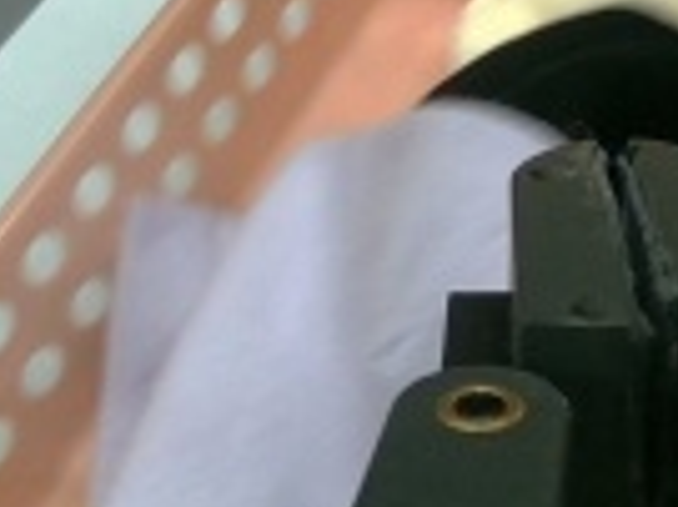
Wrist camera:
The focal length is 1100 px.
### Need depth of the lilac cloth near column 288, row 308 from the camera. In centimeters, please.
The depth is 18.2cm.

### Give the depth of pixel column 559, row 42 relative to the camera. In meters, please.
Close to 0.173m.

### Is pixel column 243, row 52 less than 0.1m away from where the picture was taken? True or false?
false

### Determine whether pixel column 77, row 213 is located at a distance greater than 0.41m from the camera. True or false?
false

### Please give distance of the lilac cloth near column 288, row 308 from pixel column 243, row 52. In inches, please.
It's about 2.7in.

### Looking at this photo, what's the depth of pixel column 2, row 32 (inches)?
Pixel column 2, row 32 sits about 7.3in away.

